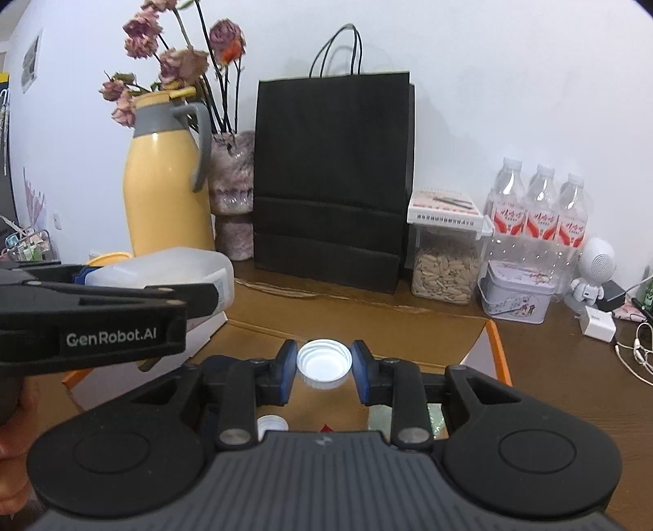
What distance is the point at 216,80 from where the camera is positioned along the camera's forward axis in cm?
48.9

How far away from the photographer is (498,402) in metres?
0.07

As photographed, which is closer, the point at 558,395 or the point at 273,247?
the point at 558,395

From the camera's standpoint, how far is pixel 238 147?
18.63 inches

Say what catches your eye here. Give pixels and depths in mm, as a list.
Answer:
- white cap (324, 363): 128 mm
- cardboard tray (408, 335): 307 mm

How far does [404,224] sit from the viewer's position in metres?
0.42

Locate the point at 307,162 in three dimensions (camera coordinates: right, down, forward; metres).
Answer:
(-0.027, -0.170, 0.446)

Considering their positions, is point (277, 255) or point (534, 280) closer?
point (534, 280)

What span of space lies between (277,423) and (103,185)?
1.04 metres

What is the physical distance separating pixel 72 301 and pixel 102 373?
0.632 ft

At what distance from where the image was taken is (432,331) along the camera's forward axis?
0.30 m

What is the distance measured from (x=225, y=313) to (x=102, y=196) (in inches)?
34.80

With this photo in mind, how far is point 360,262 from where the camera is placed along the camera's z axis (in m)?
0.47

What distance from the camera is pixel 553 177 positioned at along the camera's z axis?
1.231 ft

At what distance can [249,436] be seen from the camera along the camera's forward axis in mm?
56

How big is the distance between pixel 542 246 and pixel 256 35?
671mm

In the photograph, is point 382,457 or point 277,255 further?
point 277,255

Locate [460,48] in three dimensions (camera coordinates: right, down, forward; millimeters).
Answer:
(227, -379, 372)
